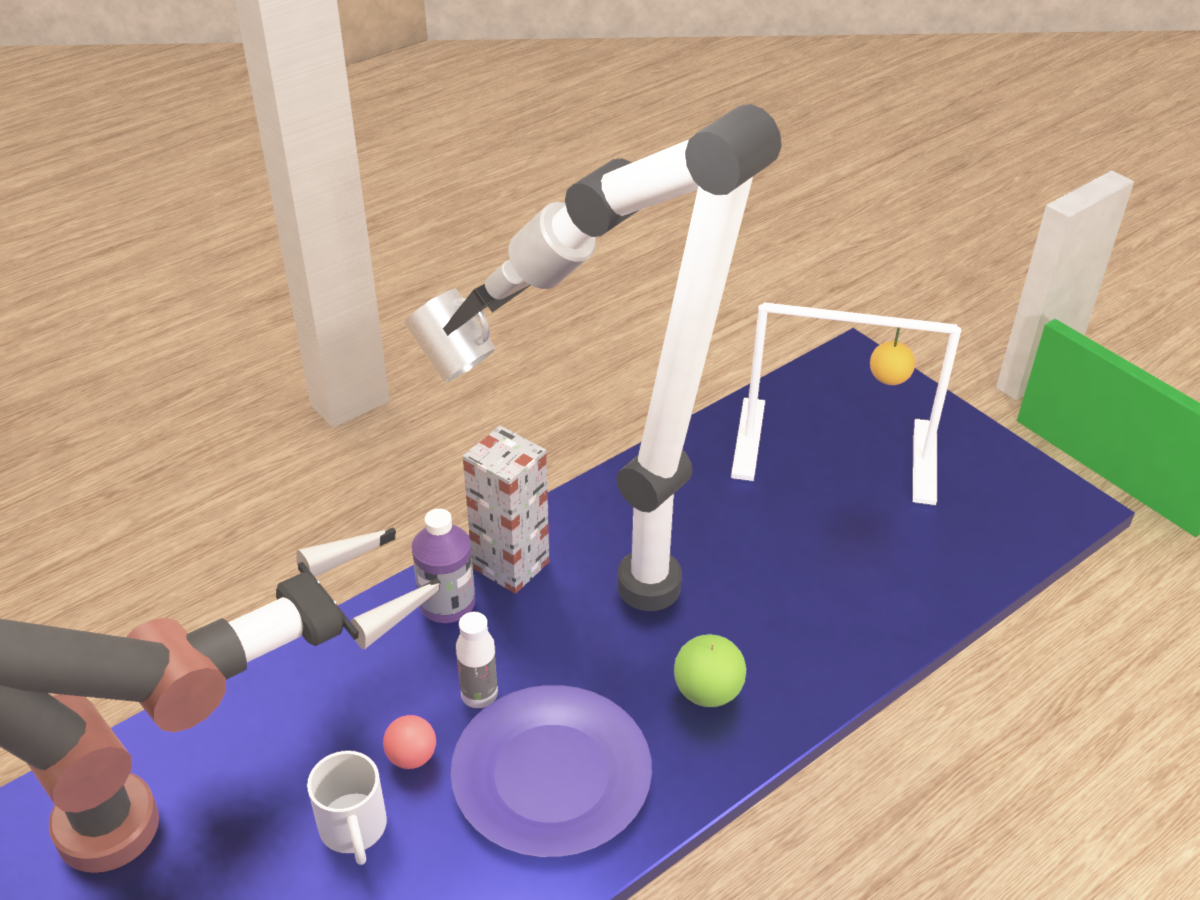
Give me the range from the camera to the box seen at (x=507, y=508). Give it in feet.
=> 5 ft
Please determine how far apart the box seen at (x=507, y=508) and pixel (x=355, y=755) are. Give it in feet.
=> 1 ft
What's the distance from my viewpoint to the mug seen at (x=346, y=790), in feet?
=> 5 ft
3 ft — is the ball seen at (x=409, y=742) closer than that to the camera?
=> Nope
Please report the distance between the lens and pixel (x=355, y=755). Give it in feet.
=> 4 ft
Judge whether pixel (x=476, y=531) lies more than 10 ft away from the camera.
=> Nope
